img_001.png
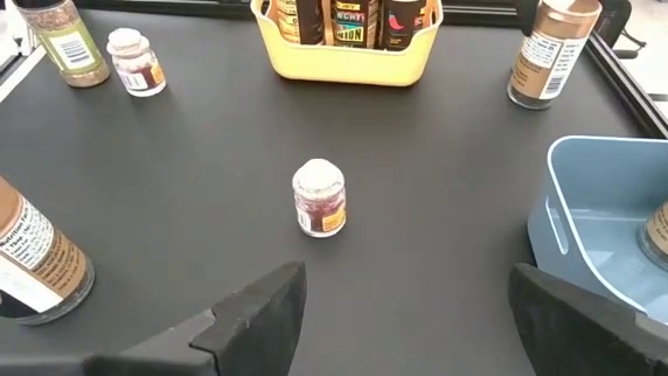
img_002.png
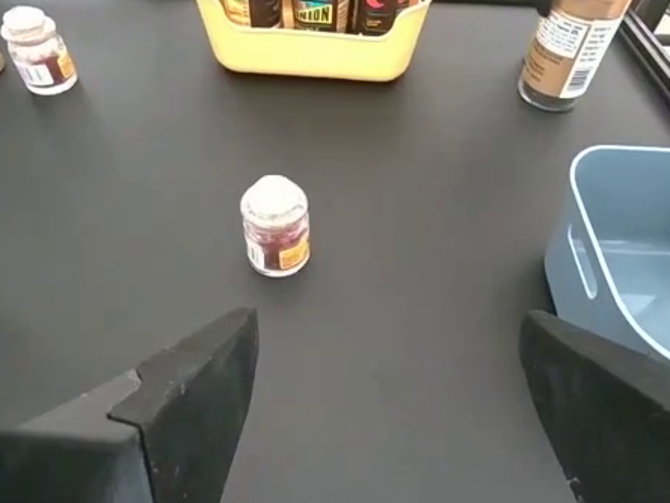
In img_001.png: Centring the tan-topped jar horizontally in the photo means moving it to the left.
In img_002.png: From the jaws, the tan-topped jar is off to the right as seen in the photo.
